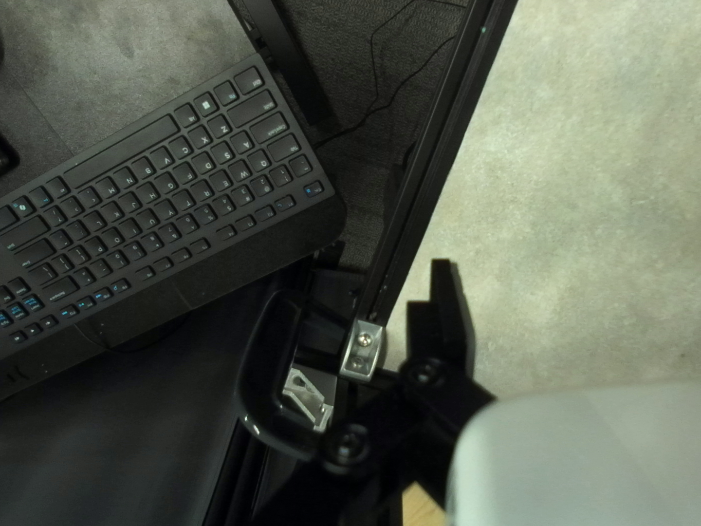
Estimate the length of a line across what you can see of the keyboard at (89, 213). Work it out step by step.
Physical size ≈ 12.7 cm
Opposite edges: (62, 164), (134, 294)
Size in the image = √((134 − 62)² + (294 − 164)²) = 149 px
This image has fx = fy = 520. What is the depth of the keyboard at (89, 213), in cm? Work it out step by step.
Distance = focal length × physical size ÷ size in the image = 520 × 12.7 ÷ 149 = 44.3 cm
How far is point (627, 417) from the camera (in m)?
0.076
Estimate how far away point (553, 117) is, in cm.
26.8
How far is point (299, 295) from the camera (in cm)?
46.1
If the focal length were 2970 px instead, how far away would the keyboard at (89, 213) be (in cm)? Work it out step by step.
Distance = focal length × physical size ÷ size in the image = 2970 × 12.7 ÷ 149 = 253.1 cm
